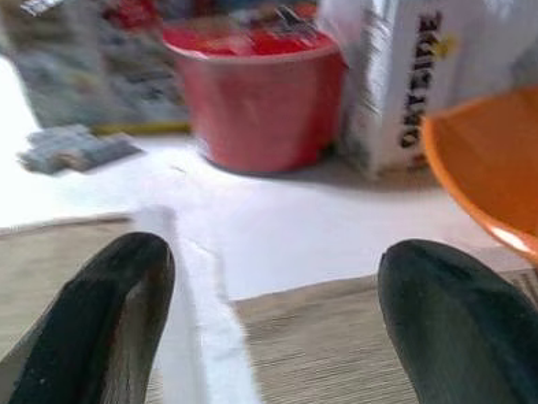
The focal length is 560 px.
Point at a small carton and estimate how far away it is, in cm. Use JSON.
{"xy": [412, 44], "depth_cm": 28.7}
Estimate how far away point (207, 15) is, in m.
0.374
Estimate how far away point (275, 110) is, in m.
0.324
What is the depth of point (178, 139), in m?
0.410
